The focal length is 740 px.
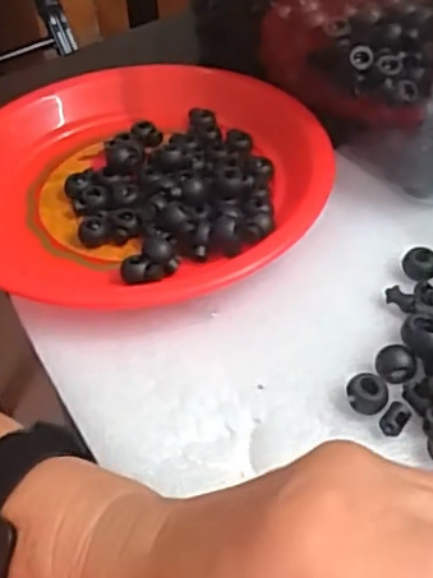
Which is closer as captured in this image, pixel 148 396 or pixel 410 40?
pixel 148 396

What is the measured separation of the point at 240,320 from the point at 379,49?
0.577 ft

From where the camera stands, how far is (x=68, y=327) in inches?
14.99

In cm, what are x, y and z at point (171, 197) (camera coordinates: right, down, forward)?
(-2.5, -5.2, 40.8)

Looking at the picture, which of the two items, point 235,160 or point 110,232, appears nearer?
point 110,232

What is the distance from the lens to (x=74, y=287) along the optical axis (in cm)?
36.1

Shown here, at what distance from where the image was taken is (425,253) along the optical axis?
389 mm

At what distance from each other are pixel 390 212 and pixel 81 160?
19.5cm

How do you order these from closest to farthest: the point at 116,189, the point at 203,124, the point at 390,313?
the point at 390,313 → the point at 116,189 → the point at 203,124

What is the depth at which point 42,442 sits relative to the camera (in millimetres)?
278

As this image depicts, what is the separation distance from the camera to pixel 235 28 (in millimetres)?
493

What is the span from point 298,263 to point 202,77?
6.86 inches

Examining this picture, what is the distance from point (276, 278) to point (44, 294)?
12.4cm

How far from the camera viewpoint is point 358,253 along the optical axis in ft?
1.326

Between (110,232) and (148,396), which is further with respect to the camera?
(110,232)

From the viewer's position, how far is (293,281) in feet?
1.305

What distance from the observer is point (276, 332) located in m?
0.373

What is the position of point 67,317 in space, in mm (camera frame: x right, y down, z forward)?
(-78, 14, 381)

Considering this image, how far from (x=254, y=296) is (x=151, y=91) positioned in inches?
7.68

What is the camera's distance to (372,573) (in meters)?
0.192

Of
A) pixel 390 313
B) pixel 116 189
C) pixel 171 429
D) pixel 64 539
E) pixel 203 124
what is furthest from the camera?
pixel 203 124

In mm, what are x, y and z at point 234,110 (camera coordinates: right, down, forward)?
(12, -119, 483)

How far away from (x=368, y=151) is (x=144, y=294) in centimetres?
17.4
